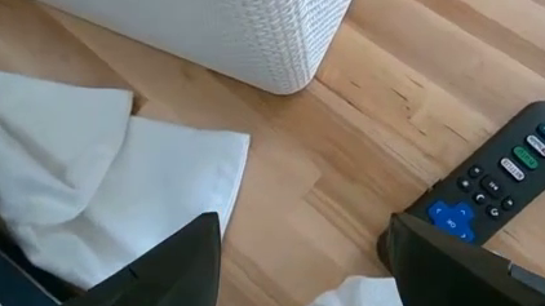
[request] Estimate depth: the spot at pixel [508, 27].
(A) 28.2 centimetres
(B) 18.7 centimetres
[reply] (A) 28.2 centimetres
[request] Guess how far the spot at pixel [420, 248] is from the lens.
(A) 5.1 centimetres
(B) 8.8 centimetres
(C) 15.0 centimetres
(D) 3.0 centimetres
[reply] (B) 8.8 centimetres
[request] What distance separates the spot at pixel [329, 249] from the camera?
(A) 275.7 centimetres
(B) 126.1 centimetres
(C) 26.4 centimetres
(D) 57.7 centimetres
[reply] (C) 26.4 centimetres
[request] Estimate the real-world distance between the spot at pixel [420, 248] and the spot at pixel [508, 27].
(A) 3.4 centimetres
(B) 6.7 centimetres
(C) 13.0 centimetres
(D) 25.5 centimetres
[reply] (D) 25.5 centimetres
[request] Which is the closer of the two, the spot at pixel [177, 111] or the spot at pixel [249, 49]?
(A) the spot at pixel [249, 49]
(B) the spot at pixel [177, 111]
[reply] (A) the spot at pixel [249, 49]
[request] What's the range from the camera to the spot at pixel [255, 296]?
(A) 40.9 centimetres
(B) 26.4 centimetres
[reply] (B) 26.4 centimetres
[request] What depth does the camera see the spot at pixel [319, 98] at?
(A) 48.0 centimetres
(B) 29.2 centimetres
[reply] (B) 29.2 centimetres
